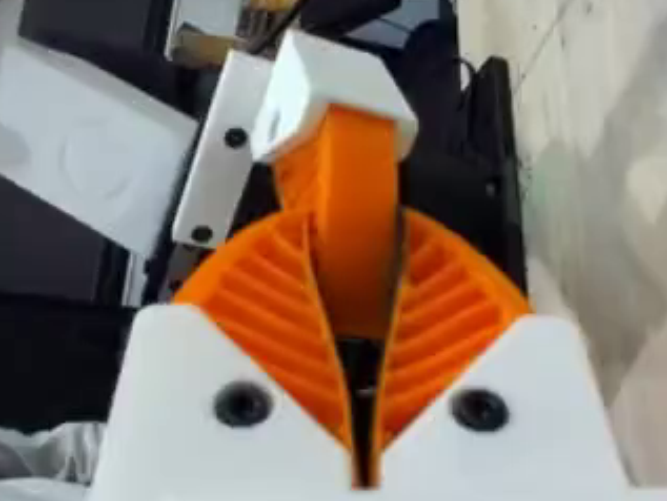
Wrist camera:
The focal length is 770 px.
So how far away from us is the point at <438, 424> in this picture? roughly 0.135 m
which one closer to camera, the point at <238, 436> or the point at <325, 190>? the point at <238, 436>
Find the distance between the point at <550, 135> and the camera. roughly 0.422 m
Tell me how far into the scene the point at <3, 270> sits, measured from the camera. roughly 1.976 m
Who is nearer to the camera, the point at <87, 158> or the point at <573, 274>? the point at <87, 158>
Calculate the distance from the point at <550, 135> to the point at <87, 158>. roughly 0.252 m
